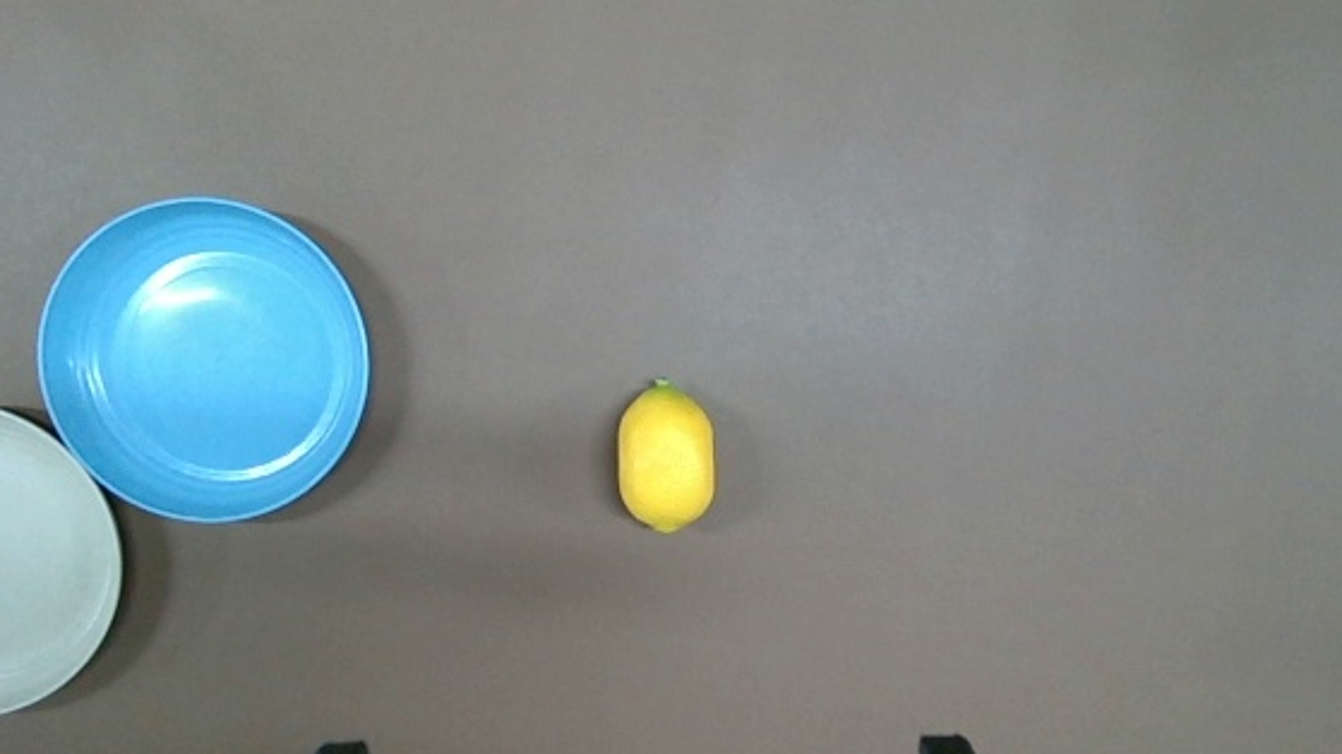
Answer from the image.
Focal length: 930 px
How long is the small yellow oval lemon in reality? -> 9.1cm
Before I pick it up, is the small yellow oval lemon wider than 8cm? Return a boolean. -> False
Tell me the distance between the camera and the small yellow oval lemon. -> 53.8cm
